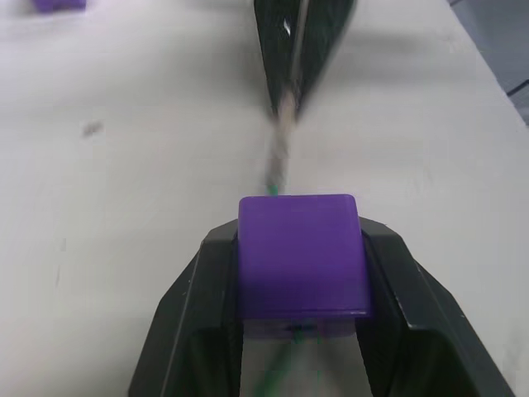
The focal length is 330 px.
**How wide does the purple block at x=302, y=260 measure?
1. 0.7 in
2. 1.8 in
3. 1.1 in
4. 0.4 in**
3.

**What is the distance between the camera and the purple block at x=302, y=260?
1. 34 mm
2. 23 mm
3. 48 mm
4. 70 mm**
4.

